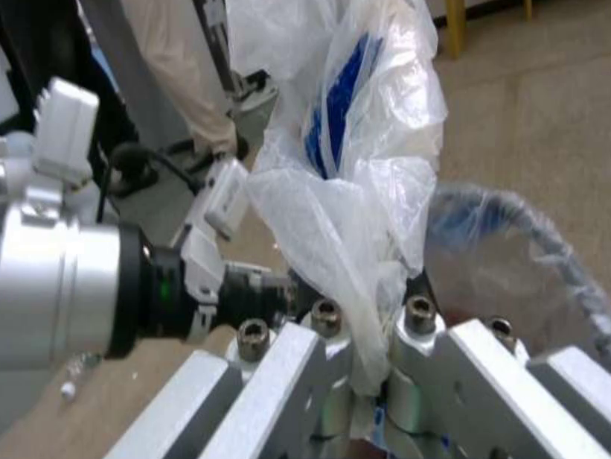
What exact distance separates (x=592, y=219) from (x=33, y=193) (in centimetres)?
89.3

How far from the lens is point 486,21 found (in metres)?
1.770

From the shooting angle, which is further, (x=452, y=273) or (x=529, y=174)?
(x=529, y=174)

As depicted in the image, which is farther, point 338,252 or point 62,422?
point 62,422

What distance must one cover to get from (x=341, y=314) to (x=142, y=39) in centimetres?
153.9

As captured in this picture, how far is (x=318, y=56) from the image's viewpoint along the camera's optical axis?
0.104 m

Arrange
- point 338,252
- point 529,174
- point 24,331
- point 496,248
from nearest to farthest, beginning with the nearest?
point 338,252
point 24,331
point 496,248
point 529,174

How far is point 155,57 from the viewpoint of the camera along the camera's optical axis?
54.80 inches

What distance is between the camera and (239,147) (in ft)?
5.562

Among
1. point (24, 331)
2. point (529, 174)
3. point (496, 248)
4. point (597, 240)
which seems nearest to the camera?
point (24, 331)

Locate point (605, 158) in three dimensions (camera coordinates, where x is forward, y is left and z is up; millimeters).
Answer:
(813, -699, 124)

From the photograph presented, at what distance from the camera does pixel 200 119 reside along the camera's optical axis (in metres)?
1.560

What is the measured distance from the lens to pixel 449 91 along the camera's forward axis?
139.3 centimetres

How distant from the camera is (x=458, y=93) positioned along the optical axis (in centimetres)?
133.6

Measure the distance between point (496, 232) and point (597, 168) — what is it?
0.777m

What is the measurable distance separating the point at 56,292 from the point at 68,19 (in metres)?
1.868

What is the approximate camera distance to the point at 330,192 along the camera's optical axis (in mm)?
92

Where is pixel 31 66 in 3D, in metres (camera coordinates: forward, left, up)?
(1.541, 1.144, 0.512)

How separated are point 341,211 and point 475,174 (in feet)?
3.246

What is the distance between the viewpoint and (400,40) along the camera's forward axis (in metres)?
0.094

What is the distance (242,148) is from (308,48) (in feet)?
5.462

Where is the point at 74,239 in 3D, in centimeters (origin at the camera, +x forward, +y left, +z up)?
(21.8, 13.7, -0.4)

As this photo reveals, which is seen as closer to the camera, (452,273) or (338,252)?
(338,252)
